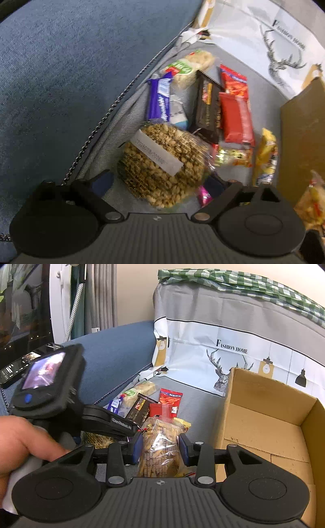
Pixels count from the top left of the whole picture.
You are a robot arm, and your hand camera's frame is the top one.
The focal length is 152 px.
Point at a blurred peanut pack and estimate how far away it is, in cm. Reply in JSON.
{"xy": [162, 162], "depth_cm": 13.1}
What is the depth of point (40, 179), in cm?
8.4
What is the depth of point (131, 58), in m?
0.136
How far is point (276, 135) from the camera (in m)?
0.229
